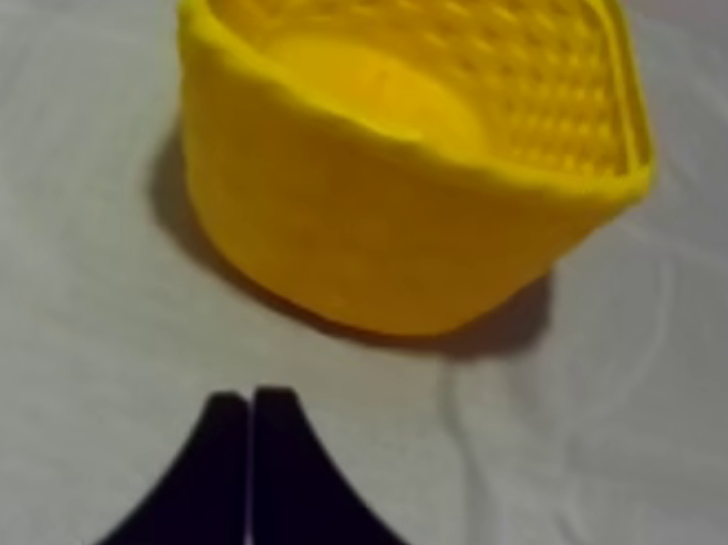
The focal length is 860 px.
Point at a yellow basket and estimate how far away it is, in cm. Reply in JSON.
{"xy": [418, 140], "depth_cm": 25.2}
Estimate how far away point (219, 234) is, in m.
0.327
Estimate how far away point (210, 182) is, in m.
0.311
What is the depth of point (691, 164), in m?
0.502
